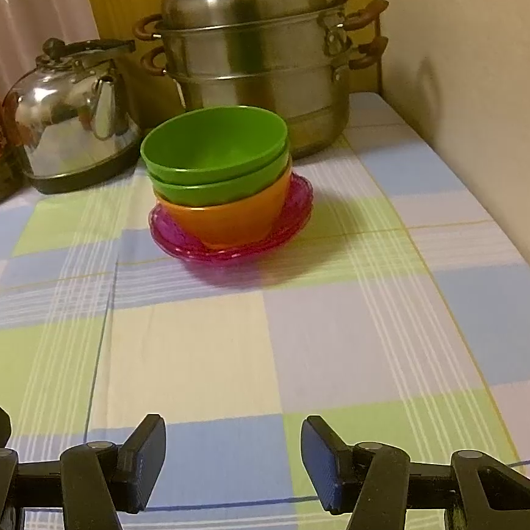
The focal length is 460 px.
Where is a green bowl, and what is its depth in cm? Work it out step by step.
Position in the image: (232, 190)
Endpoints: (159, 196), (283, 170)
Apparent size = sqrt((283 - 159)**2 + (196 - 170)**2) = 127 px
True size ~ 12.5 cm
Distance = focal length * true size / apparent size = 460 * 12.5 / 127 = 45.3 cm
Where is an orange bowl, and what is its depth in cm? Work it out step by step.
Position in the image: (246, 220)
Endpoints: (179, 226), (285, 198)
Apparent size = sqrt((285 - 179)**2 + (226 - 198)**2) = 110 px
True size ~ 11.2 cm
Distance = focal length * true size / apparent size = 460 * 11.2 / 110 = 46.8 cm
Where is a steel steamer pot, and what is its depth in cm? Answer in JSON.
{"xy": [259, 33], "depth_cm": 50.2}
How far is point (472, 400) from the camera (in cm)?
33.7
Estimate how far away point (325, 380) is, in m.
0.380
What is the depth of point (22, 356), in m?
0.467
